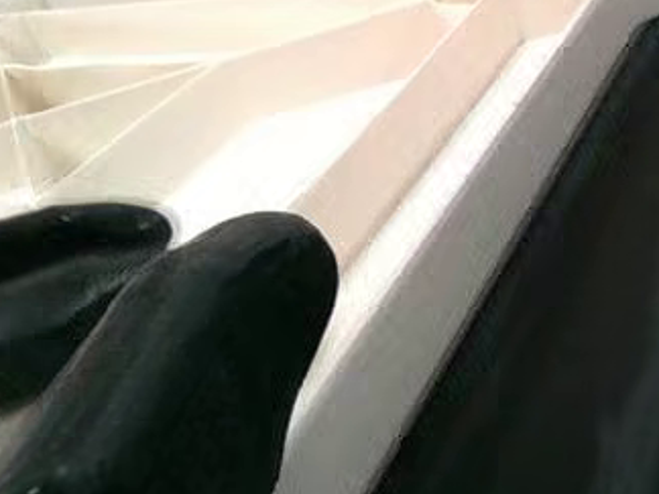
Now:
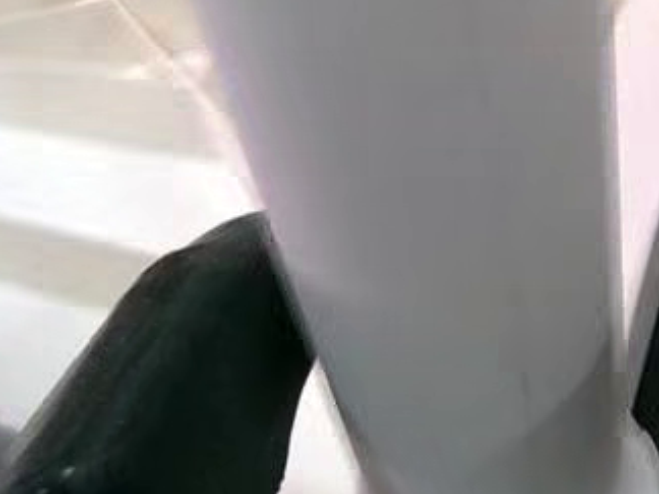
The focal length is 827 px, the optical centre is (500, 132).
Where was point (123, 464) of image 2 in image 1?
on the gripper
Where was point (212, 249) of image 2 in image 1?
on the gripper
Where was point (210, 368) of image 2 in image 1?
on the gripper
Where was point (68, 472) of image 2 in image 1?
on the gripper
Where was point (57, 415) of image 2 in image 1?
on the gripper
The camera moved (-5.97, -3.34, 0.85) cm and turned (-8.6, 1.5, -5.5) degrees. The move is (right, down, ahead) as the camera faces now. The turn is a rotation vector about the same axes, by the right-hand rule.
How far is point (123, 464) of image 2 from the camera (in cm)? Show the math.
Same point in image 1: it moves with the camera, so can't triangulate
Estimated depth: about 5.8 cm
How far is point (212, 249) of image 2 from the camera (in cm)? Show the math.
Same point in image 1: it moves with the camera, so can't triangulate
Estimated depth: about 7.7 cm
